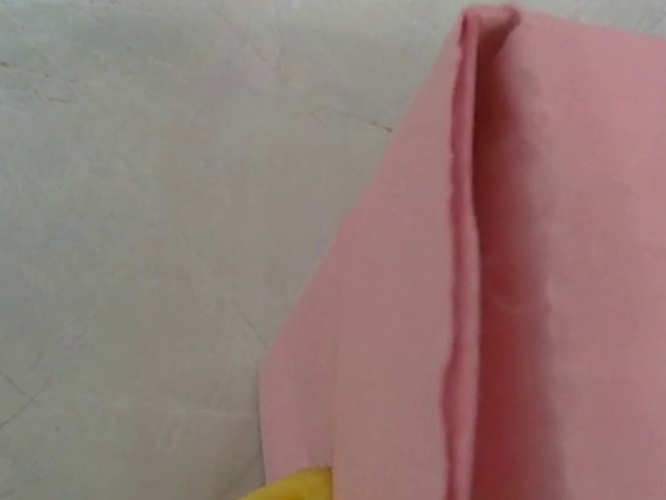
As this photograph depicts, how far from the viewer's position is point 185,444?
12.6 centimetres

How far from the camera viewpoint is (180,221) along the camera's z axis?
141 mm

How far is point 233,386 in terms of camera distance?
0.13m

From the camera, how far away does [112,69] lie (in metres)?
0.15

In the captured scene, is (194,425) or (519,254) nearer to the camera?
(519,254)

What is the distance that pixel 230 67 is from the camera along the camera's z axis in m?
0.16

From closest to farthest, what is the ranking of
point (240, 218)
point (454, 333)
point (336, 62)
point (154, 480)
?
point (454, 333) < point (154, 480) < point (240, 218) < point (336, 62)

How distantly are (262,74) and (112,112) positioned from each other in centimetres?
3.6

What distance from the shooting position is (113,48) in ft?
0.49

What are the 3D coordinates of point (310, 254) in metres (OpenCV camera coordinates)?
(-0.005, 0.001, 0.146)

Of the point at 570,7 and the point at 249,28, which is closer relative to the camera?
the point at 249,28

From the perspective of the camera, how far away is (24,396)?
0.12 m

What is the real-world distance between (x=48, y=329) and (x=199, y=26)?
0.08m

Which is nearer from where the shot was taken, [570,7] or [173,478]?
[173,478]

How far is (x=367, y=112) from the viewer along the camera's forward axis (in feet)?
0.53

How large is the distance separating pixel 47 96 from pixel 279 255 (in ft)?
0.20

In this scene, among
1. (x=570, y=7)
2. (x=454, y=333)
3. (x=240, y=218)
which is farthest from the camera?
(x=570, y=7)

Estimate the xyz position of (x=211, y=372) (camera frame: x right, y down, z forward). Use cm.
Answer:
(-2.4, 2.4, 13.1)

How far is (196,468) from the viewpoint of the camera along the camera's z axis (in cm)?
12.5

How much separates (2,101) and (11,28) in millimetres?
18

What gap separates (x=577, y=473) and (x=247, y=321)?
0.10 m

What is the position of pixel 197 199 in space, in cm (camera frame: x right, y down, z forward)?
(-2.9, -1.1, 14.3)

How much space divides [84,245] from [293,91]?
0.06 metres
